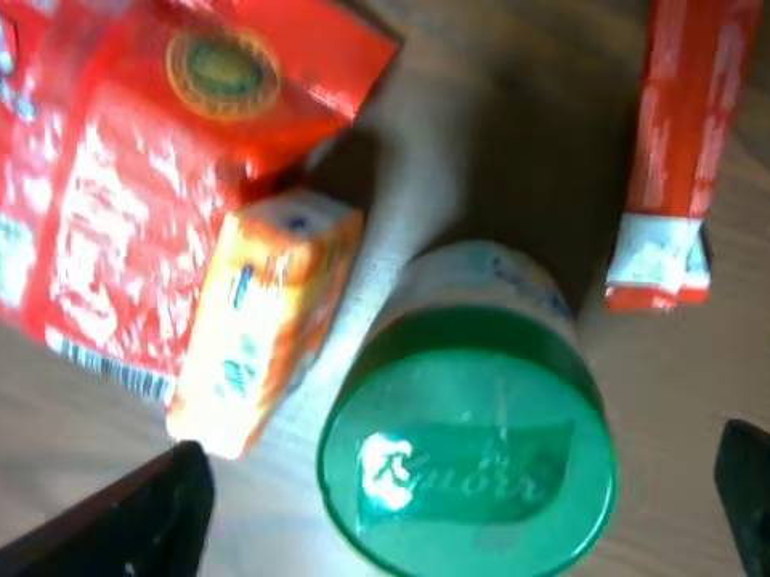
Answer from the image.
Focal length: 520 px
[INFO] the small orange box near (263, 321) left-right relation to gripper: left
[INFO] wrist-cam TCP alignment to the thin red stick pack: 0.068 metres to the right, then 0.045 metres up
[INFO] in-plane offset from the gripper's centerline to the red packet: 0.090 metres to the left, then 0.039 metres up
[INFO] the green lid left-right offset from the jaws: 0.003 metres to the right
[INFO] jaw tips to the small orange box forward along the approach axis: 0.051 metres
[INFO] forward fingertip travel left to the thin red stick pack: 0.085 metres
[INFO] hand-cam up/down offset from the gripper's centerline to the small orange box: 0.005 metres up
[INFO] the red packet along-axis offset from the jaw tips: 0.072 metres
